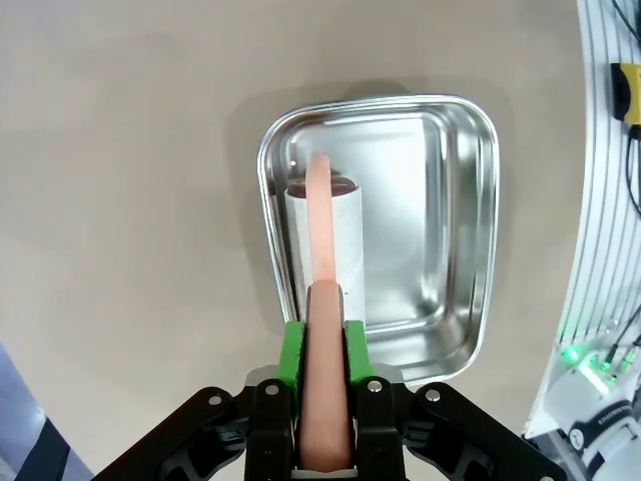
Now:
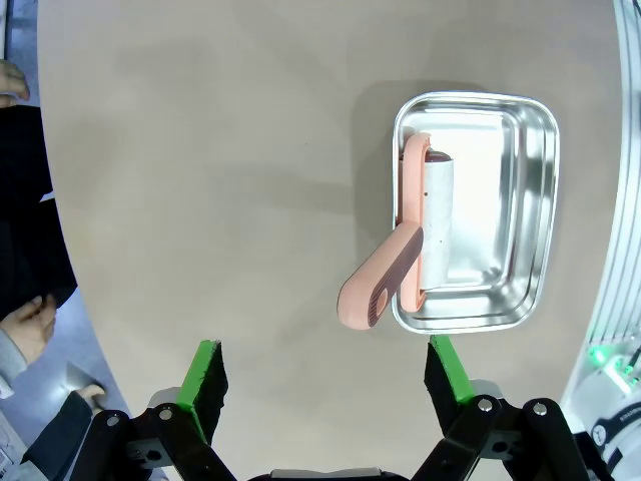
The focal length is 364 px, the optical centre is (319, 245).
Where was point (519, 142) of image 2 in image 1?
[447, 149]
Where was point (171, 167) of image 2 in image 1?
[50, 221]
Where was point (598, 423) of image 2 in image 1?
[575, 426]
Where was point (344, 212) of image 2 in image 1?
[234, 257]
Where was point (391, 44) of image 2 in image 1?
[267, 43]
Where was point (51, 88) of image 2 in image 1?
out of view
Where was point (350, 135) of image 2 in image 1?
[227, 165]
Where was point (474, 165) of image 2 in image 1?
[390, 184]
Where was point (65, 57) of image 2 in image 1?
out of view
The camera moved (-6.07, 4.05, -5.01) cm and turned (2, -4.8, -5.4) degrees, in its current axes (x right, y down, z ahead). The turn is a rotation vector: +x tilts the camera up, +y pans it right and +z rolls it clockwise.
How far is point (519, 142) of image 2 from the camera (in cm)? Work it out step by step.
In image 1: (447, 149)
Lens distortion: too large to triangulate
Estimated depth ≈ 26.6 cm
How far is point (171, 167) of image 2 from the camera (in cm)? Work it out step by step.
In image 1: (50, 221)
Lens distortion: too large to triangulate
Estimated depth ≈ 30.6 cm
